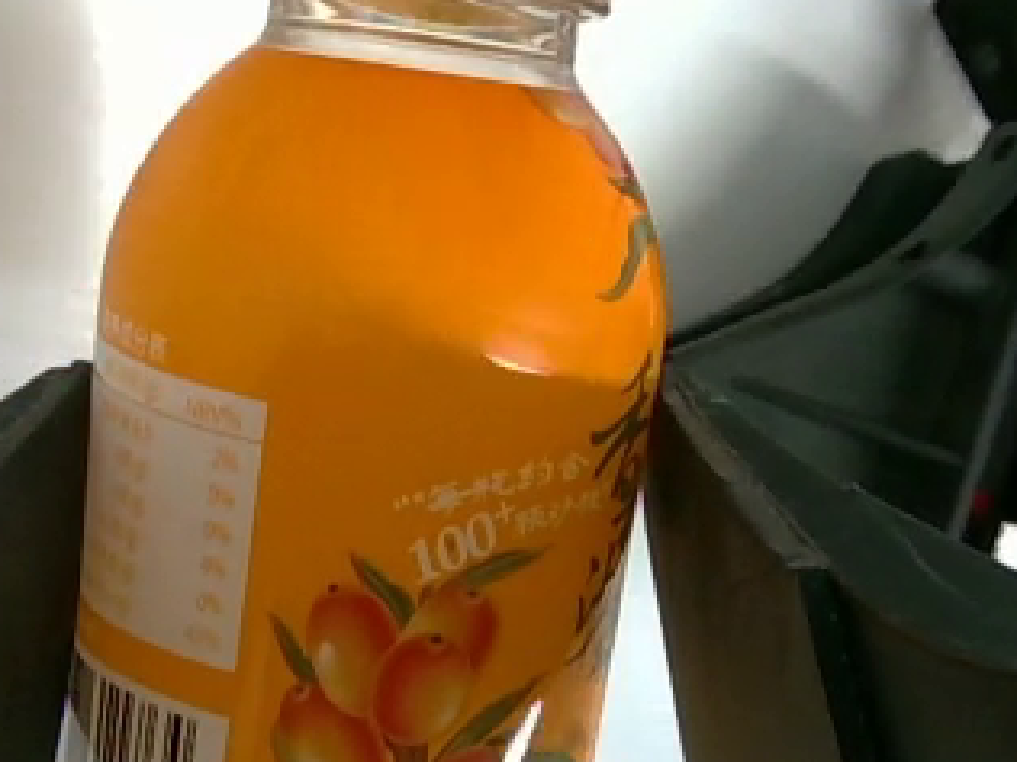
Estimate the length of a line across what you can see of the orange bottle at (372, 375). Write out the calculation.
True span ≈ 5.4 cm
Endpoints: (98, 347), (655, 404)
Span in pixels = √((655 − 98)² + (404 − 347)²) = 560 px
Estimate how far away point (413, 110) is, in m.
0.115
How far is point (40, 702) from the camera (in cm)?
9.0
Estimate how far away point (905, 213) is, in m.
0.317
